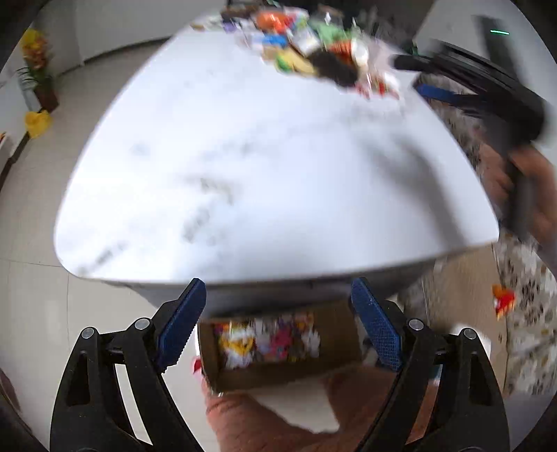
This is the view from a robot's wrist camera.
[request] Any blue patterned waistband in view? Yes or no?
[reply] No
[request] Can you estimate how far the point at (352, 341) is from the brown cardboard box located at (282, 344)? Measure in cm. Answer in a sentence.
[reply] As the crow flies, the brown cardboard box located at (282, 344) to the point at (352, 341) is 26.9 cm.
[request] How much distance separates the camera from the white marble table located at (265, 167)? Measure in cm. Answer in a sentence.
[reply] Measured from the camera, the white marble table located at (265, 167) is 21.4 cm away.
